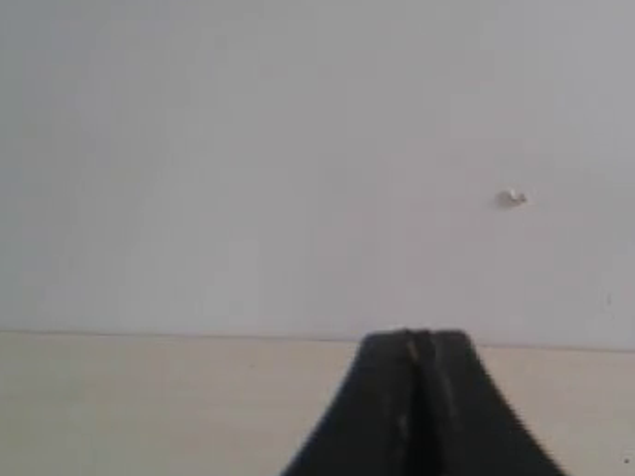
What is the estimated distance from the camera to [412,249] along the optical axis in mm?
686

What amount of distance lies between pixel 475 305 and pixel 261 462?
226 millimetres

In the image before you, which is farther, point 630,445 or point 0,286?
point 0,286

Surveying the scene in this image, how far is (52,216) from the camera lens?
26.71 inches

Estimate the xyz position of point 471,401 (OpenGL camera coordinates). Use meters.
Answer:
(0.016, -0.017, -0.096)

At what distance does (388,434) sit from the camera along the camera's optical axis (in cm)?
9.1

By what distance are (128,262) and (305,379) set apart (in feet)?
0.518

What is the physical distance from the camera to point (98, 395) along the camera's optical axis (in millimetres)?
630

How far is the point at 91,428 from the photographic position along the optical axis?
1.939 ft

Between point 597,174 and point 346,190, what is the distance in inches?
7.40

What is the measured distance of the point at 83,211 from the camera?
67.7cm

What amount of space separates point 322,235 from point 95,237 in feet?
0.539

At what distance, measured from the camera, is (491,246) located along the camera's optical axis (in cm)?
68.5

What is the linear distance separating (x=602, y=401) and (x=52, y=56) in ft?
1.479

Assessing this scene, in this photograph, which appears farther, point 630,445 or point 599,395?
point 599,395

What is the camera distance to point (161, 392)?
63.5 cm

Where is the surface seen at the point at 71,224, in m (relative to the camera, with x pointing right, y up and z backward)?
(-0.177, 0.011, -0.681)

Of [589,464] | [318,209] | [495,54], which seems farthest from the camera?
[318,209]

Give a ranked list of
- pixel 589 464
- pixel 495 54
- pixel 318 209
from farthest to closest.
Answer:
pixel 318 209 > pixel 495 54 > pixel 589 464

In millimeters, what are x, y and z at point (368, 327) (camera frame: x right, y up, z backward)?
(40, -69, -711)

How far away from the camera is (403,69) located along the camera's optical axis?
63.3 centimetres

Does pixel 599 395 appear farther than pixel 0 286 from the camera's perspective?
No
